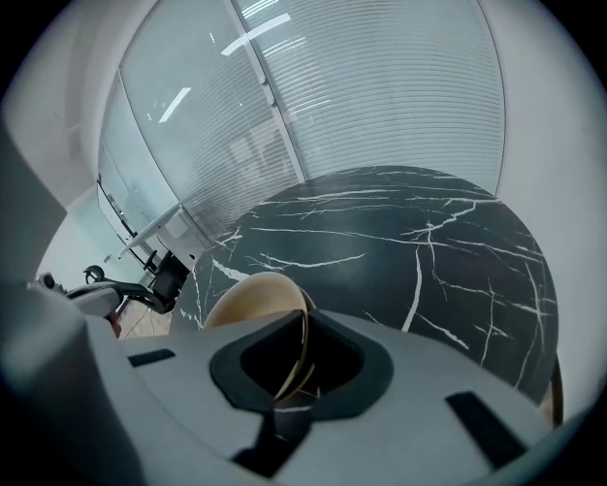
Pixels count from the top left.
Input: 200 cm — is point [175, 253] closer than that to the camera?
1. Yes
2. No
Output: 1
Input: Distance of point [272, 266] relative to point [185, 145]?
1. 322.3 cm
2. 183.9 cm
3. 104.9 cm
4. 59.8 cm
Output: 3
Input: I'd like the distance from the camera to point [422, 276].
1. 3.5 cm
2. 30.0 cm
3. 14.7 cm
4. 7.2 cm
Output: 3
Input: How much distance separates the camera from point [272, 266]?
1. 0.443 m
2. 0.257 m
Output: 2
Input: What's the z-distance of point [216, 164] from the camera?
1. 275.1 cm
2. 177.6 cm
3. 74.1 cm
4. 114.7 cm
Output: 3
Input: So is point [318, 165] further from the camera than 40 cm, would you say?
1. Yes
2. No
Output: 1
